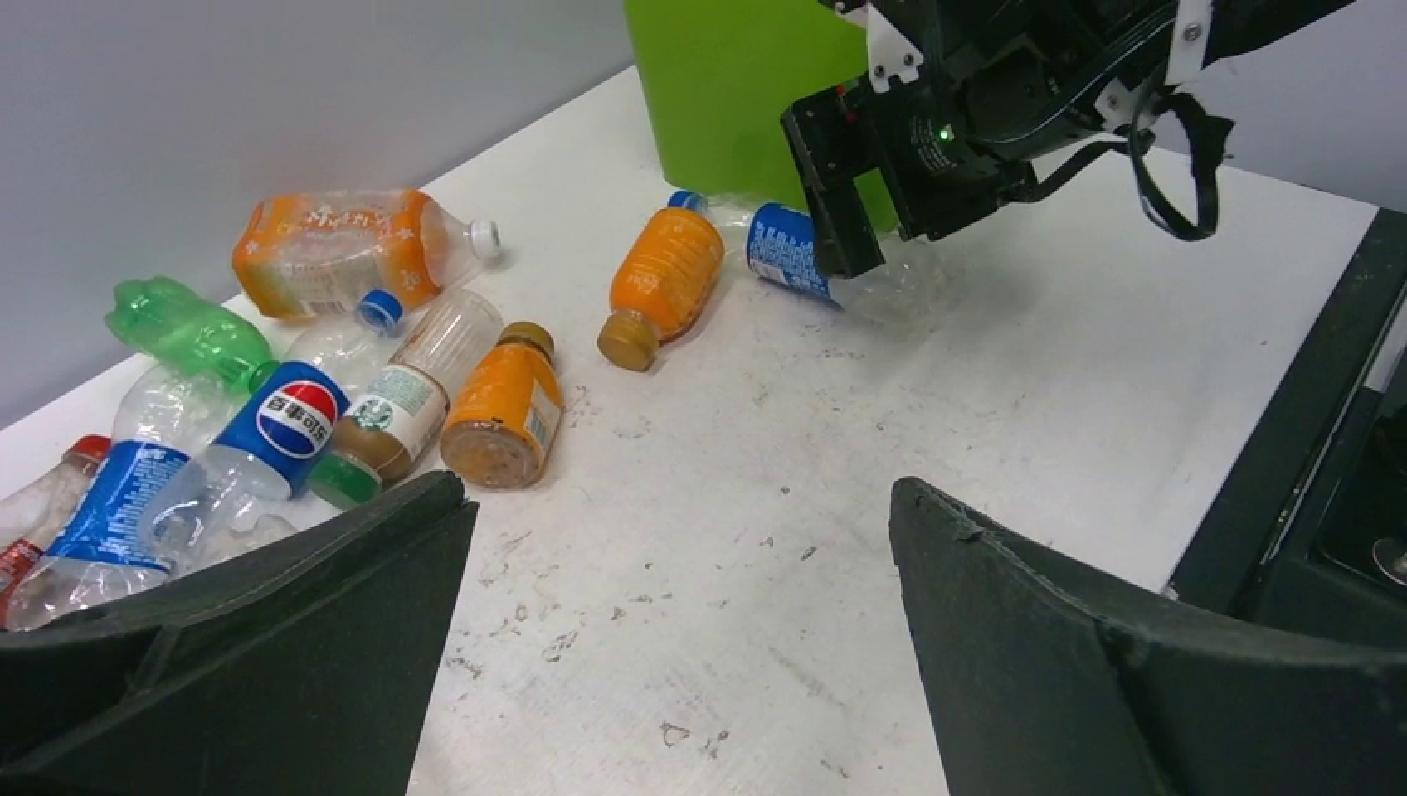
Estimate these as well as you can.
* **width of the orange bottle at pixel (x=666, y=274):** 2.6 inches.
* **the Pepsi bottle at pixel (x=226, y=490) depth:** 17.4 inches.
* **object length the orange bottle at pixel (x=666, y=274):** 4.9 inches.
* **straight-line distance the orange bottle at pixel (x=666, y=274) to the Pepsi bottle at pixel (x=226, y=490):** 12.3 inches.
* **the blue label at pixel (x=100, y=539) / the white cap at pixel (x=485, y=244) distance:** 12.8 inches.
